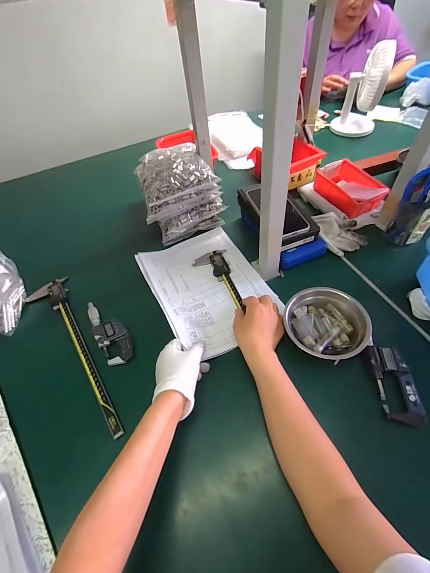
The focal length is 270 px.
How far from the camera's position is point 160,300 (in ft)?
1.65

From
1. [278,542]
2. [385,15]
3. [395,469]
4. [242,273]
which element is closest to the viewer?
[278,542]

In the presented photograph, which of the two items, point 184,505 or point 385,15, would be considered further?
point 385,15

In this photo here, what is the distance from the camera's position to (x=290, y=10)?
0.24m

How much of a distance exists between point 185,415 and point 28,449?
0.834 feet

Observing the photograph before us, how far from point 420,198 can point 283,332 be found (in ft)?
1.20

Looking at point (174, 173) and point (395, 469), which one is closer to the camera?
point (395, 469)

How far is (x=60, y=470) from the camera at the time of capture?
1.274ft

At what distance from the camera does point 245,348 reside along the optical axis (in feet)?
1.38

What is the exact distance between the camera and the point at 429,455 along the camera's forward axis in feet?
1.11

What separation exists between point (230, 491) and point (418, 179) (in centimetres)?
56.9

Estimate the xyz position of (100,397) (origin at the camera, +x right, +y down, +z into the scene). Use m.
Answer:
(-0.186, 0.180, 0.436)

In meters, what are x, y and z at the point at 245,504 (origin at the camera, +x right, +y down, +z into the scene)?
(0.038, 0.276, 0.341)

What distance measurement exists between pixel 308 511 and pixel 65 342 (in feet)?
1.65

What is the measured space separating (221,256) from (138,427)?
0.36m

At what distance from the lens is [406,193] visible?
494 millimetres

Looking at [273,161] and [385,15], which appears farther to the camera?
[385,15]

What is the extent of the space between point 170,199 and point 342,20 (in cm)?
96.9

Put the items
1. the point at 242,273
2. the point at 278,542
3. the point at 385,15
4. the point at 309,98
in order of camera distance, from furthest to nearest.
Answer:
the point at 385,15 → the point at 309,98 → the point at 242,273 → the point at 278,542

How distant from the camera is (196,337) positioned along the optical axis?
18.49 inches

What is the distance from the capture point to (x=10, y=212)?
38.70 inches

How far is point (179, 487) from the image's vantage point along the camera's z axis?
0.36 metres

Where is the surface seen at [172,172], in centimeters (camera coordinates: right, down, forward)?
(-9.0, -24.3, 57.1)
